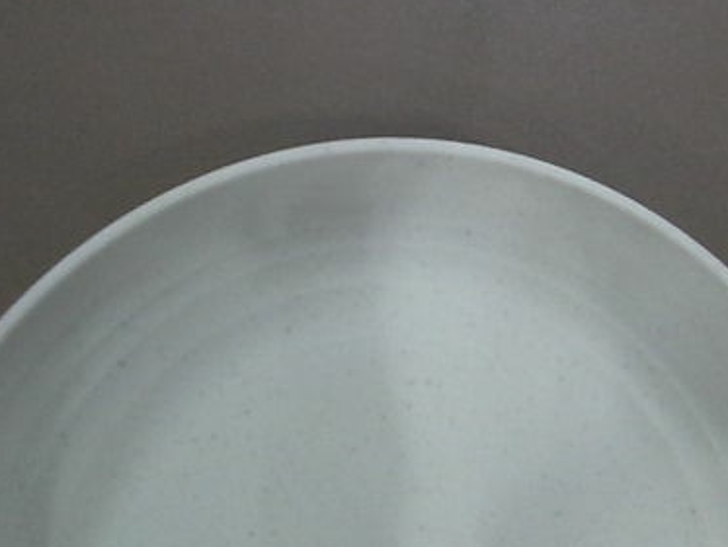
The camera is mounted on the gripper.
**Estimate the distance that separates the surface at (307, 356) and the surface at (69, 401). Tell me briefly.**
I get 4.9 cm.

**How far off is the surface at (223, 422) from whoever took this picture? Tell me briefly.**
Estimated at 19.4 cm.

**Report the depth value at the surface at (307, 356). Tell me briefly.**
Around 19.7 cm.

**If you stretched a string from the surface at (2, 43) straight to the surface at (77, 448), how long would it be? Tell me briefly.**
Just about 9.2 cm.

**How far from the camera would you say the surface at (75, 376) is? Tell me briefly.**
About 18.1 cm.

